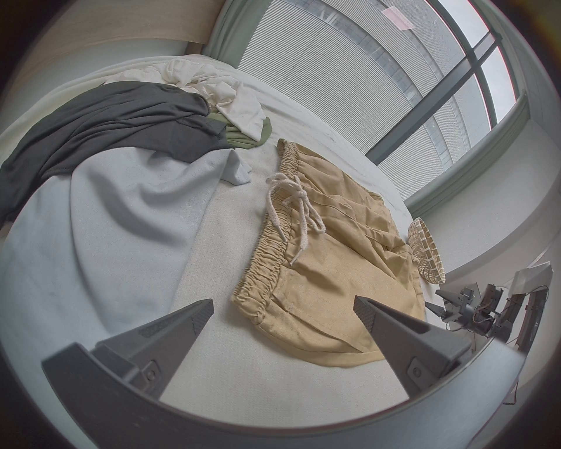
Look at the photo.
From where this photo was taken, how far away is the point at (x=315, y=315)?
a) 278 millimeters b) 132 millimeters

b)

From where this photo was taken, how far away is the point at (x=381, y=164)?
a) 1184 millimeters b) 1866 millimeters

a)

From where this photo was taken, how far away is the point at (x=365, y=193)?
a) 95 millimeters b) 186 millimeters c) 722 millimeters d) 367 millimeters

d)

From where this photo was taken, how far away is the point at (x=250, y=316)?
a) 104 millimeters b) 477 millimeters c) 1020 millimeters d) 223 millimeters

a)

